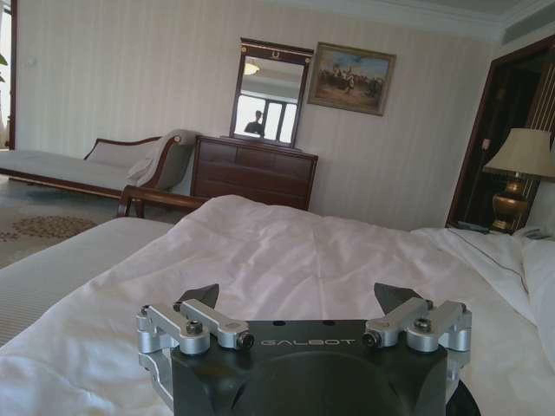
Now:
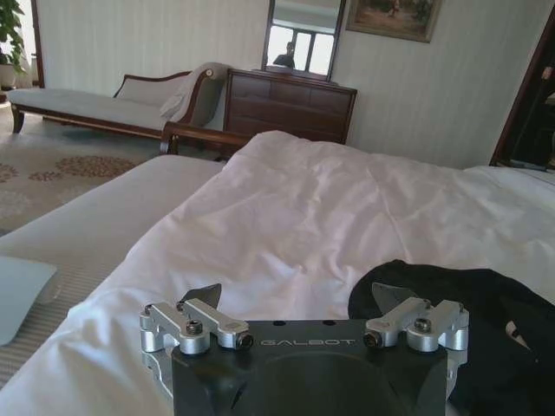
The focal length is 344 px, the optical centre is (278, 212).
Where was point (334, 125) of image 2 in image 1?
[298, 188]
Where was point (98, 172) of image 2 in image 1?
[58, 232]
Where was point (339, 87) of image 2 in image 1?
[301, 153]
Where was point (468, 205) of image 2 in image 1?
[401, 267]
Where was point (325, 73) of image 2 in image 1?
[289, 140]
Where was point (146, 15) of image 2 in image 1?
[122, 85]
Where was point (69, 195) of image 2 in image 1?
[22, 256]
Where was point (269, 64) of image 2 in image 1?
[237, 131]
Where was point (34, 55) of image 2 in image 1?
[9, 118]
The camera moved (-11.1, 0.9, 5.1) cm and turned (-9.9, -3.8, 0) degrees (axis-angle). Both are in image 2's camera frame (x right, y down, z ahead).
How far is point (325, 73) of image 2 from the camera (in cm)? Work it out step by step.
In image 1: (289, 140)
Lens distortion: small
Without the rotation = (289, 140) rotated by (9.9, 3.8, 0) degrees = (313, 74)
Shift in x = 313 - 325 = -12 px
Pixels from centre = 313 - 278 = 35 px
Depth = (focal length * move right - pixels from centre * move ahead) / shift = (344 * (-11.1) - 35 * 5.1) / (-12) = (-3818.4 - 178.5) / (-12) = -3996.9 / (-12) = 333.1 cm
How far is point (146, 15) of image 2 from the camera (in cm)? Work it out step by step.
In image 1: (122, 85)
Lens distortion: small
Without the rotation = (122, 85) rotated by (9.9, 3.8, 0) degrees = (137, 17)
Shift in x = 137 - 146 = -9 px, too small to triangulate
Depth ~ 329.9 cm
